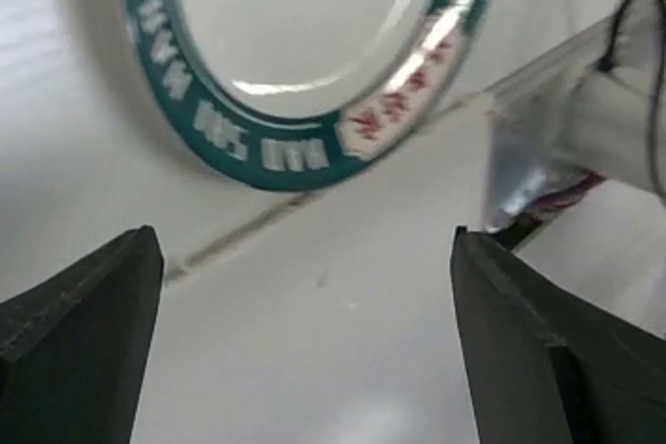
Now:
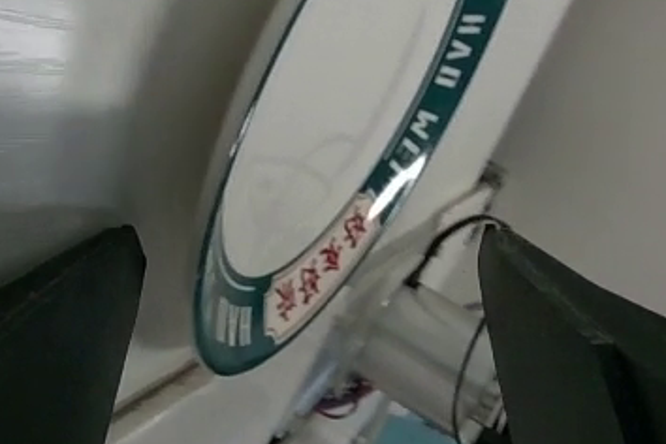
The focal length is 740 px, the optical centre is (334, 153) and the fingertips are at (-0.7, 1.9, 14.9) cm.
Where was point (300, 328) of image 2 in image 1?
[396, 142]
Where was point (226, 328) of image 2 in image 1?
[284, 159]
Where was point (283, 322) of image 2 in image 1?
[369, 142]
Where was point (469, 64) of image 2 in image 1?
out of view
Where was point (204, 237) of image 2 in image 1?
[168, 113]
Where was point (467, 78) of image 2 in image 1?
out of view
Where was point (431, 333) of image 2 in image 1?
[634, 108]
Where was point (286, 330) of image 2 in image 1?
[377, 147]
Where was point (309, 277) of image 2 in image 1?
[393, 101]
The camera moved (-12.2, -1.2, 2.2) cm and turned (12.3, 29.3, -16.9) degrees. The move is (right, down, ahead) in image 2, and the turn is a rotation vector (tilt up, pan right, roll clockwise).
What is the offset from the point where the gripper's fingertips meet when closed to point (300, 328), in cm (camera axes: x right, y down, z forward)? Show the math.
Match in image 1: (396, 142)
Lens distortion: small
Corrected for the turn = (396, 142) rotated by (-12.3, -29.3, 16.9) degrees = (-27, 270)
Parallax in x = -27 − 300 = -327 px
Pixels from centre = -27 − 334 = -361 px
Depth = (focal length × move right − pixels from centre × move ahead) / parallax = (740 × (-12.2) − (-361) × 2.2) / (-327) = (-9028 − (-794.2)) / (-327) = -8233.8 / (-327) = 25.2 cm
Right of the camera = (x − centre x) × depth / focal length = (300 − 334) × 25.2 / 740 = -1.2 cm
Down from the camera = (y − centre y) × depth / focal length = (328 − 153) × 25.2 / 740 = 6.0 cm
Offset = (right, down, depth) − fingertips = (-1.2, 6.0, 25.2) − (-0.7, 1.9, 14.9) = (-0.5, 4.1, 10.3) cm
Would the fingertips close on that exact spot? no
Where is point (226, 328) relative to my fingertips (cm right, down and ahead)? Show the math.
Match in image 1: (284, 159)
Lens distortion: small
Corrected for the turn = (284, 159) rotated by (-12.3, -29.3, 16.9) degrees = (-179, 255)
Parallax in x = -179 − 226 = -405 px
Pixels from centre = -179 − 334 = -513 px
Depth = (focal length × move right − pixels from centre × move ahead) / parallax = (740 × (-12.2) − (-513) × 2.2) / (-405) = (-9028 − (-1128.6)) / (-405) = -7899.4 / (-405) = 19.5 cm
Right of the camera = (x − centre x) × depth / focal length = (226 − 334) × 19.5 / 740 = -2.8 cm
Down from the camera = (y − centre y) × depth / focal length = (328 − 153) × 19.5 / 740 = 4.6 cm
Offset = (right, down, depth) − fingertips = (-2.8, 4.6, 19.5) − (-0.7, 1.9, 14.9) = (-2.1, 2.7, 4.6) cm
Would the fingertips close on that exact spot? no
